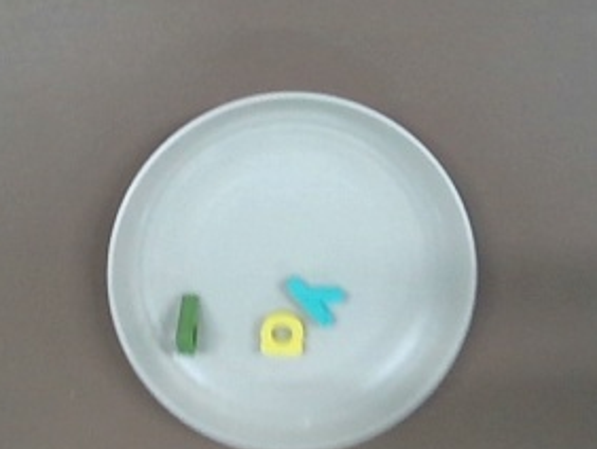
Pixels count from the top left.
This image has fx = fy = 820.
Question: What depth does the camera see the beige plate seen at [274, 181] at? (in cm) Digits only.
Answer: 44.9

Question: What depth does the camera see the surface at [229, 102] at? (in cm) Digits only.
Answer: 44.9

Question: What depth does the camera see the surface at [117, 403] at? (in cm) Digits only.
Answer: 47.2

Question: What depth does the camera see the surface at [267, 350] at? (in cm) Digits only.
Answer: 46.4

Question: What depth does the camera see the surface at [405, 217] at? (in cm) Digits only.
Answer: 45.2

